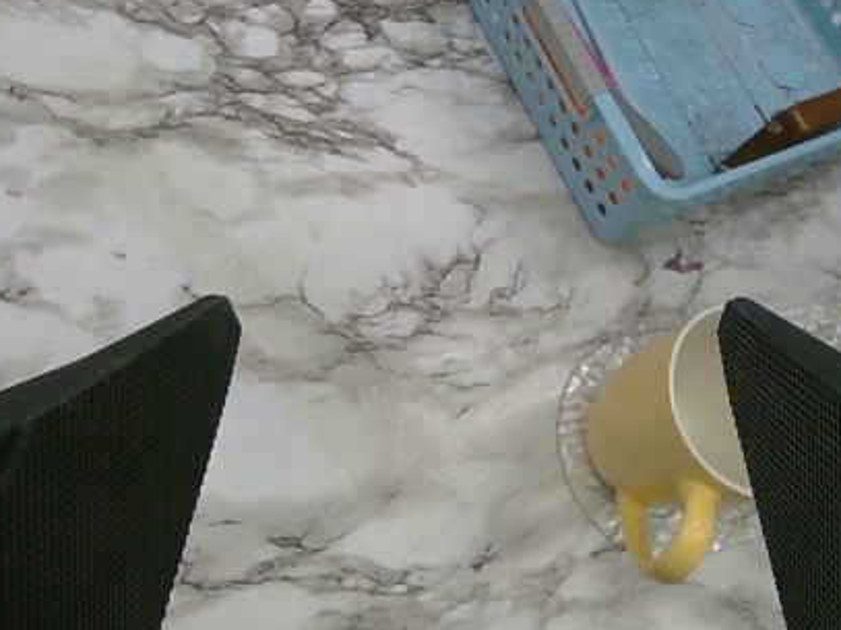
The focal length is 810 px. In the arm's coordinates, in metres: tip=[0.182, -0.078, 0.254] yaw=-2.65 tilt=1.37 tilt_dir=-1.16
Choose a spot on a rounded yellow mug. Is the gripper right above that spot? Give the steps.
Rounded yellow mug: at (664, 443)
Where the gripper would land: (302, 501)
Gap right in the image ≈ 0.129 m
Gap up in the image ≈ 0.017 m
Image right, in the arm's axes = (cos(yaw), sin(yaw)) = (cos(-2.65), sin(-2.65)) = (-0.882, -0.472)
Image up, in the arm's axes = (-sin(yaw), cos(yaw)) = (0.472, -0.882)
Move = gap right × image right + gap up × image up = 0.129 × (-0.882, -0.472) + 0.017 × (0.472, -0.882) = (-0.106, -0.076) m
Target = tip + move = (0.182, -0.078) + (-0.106, -0.076) = (0.076, -0.154) m
Length of the move = √((-0.106)² + (-0.076)²) = 0.130 m
Lined up (within 0.02 m)? 0.130 ≥ 0.02, so no
